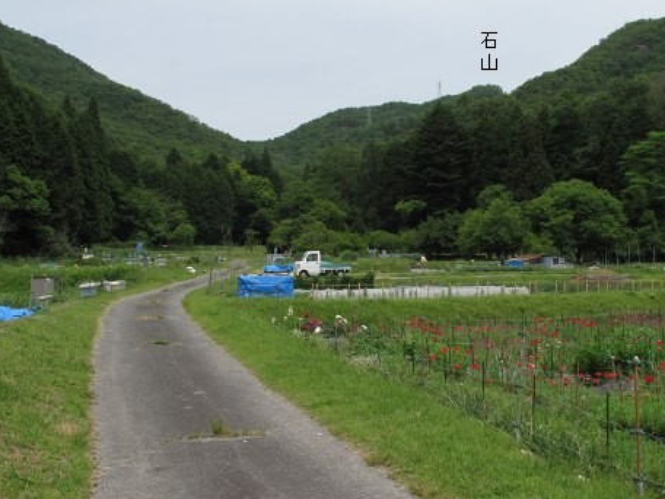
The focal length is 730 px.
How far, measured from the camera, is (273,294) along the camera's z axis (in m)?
27.4

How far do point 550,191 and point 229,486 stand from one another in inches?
2161

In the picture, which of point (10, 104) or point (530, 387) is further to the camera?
point (10, 104)

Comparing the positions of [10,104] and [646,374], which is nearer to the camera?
[646,374]

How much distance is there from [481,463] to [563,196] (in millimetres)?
51264

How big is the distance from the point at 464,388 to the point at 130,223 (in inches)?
2475

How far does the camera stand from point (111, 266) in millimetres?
40287

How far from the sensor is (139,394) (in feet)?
36.4

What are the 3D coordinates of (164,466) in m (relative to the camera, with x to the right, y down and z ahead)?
(-1.65, 2.15, 7.38)

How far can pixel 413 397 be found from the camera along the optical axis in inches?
363

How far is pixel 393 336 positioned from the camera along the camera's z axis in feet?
52.2

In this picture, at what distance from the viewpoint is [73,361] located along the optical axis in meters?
13.2

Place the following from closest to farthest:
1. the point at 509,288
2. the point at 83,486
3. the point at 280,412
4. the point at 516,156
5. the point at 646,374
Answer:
the point at 83,486 → the point at 280,412 → the point at 646,374 → the point at 509,288 → the point at 516,156

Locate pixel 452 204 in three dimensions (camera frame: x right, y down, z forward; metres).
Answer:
(12.05, -4.44, 72.03)

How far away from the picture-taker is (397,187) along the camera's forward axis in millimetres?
75120

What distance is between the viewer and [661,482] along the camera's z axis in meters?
5.58

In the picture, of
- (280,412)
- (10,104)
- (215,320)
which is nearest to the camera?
(280,412)

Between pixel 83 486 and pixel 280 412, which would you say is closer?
pixel 83 486

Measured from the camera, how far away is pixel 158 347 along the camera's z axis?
51.9 ft

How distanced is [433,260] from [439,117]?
71.6 ft

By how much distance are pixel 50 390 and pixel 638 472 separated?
7748 mm

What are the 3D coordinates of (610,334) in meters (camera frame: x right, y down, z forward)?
(6.28, 1.93, 15.96)

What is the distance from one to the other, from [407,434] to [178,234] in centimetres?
6680
